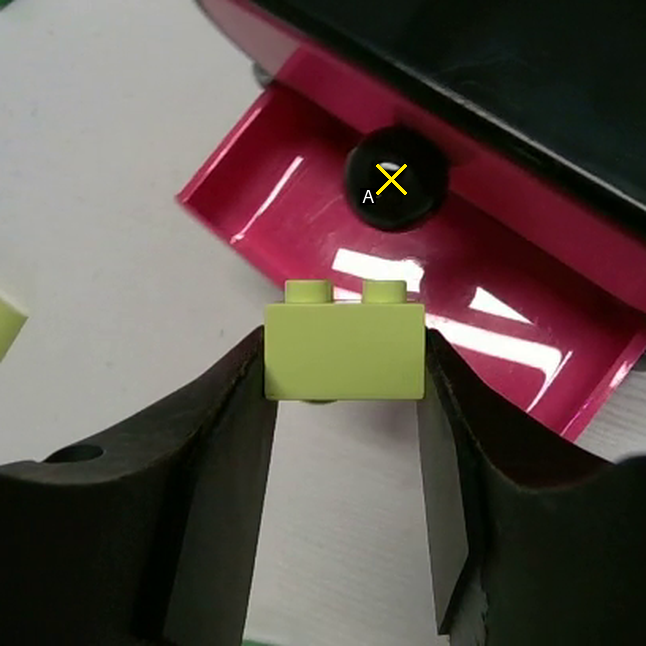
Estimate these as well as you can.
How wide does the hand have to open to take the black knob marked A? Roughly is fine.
Approx. 29 mm

